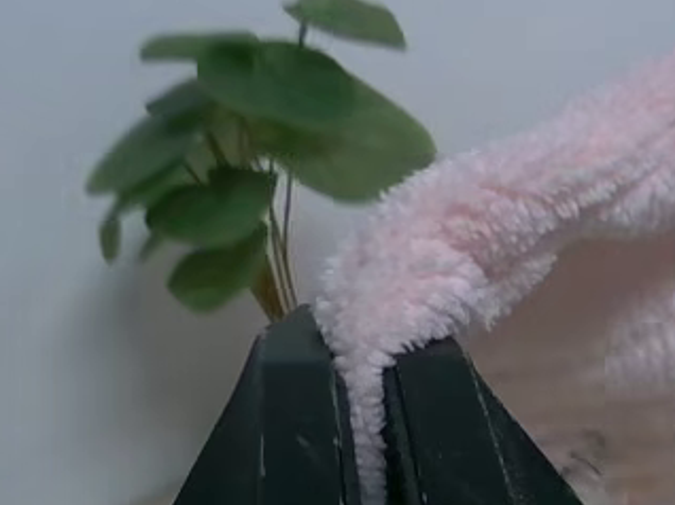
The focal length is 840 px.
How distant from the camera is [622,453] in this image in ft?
0.362

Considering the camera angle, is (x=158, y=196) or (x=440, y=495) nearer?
(x=440, y=495)

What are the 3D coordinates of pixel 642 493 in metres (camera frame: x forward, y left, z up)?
(0.114, -0.040, -0.032)

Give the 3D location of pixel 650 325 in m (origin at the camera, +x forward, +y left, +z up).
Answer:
(0.102, -0.037, -0.009)

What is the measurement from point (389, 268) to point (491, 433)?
0.019 meters

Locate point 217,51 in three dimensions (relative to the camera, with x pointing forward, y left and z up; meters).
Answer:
(0.402, 0.058, 0.097)

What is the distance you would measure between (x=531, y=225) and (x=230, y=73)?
330mm

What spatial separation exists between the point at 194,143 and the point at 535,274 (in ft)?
1.135

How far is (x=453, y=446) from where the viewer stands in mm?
69

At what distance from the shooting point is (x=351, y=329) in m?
0.079

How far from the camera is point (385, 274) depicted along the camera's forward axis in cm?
8.2

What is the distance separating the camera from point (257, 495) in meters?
0.064

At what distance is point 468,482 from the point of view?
2.63 inches

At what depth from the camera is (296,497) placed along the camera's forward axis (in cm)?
6.4

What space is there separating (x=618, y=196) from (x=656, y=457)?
0.136ft

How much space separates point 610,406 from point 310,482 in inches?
2.15

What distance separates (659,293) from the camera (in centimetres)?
10.2

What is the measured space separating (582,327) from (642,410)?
0.047 feet

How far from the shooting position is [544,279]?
3.73 inches

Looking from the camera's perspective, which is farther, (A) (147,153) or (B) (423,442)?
(A) (147,153)

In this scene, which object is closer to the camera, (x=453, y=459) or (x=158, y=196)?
(x=453, y=459)
